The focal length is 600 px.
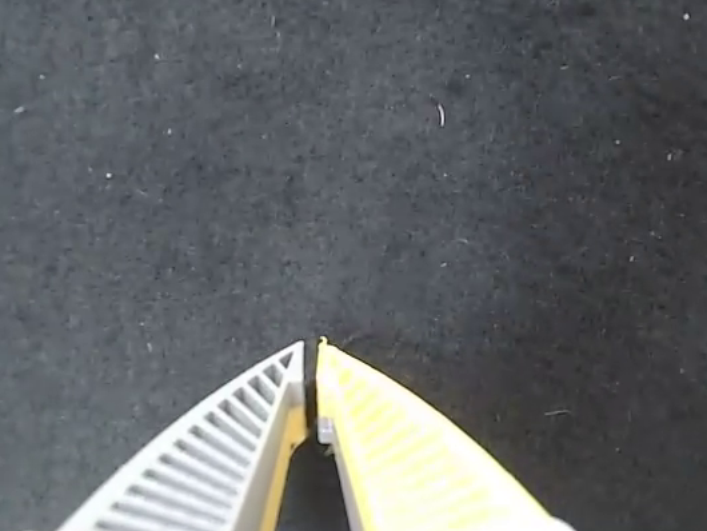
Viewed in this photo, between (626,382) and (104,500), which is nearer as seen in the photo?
(104,500)

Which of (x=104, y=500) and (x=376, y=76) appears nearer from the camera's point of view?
(x=104, y=500)

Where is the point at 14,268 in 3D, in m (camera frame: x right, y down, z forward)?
(-0.076, 0.001, 0.136)

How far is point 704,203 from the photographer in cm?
14.3

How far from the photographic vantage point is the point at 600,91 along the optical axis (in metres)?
0.145

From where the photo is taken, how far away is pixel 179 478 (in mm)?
89

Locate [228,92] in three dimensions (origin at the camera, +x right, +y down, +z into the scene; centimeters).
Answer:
(-2.9, -4.0, 14.2)

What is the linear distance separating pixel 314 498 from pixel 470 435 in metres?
0.038

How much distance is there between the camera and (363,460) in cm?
9.3

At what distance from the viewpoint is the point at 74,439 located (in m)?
0.134

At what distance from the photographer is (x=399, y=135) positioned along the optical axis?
0.466 feet

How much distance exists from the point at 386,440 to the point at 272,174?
70 millimetres

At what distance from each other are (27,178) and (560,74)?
0.127 metres

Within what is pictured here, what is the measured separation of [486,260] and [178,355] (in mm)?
73

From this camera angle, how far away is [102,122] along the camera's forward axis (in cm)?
14.0

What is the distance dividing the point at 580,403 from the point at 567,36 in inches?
3.43

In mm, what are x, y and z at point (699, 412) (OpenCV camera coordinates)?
(80, 34, 138)

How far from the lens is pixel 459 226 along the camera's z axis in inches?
5.51

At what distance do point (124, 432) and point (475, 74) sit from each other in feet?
0.379

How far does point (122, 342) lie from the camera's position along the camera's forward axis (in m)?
0.136

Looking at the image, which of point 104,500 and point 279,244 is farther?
point 279,244
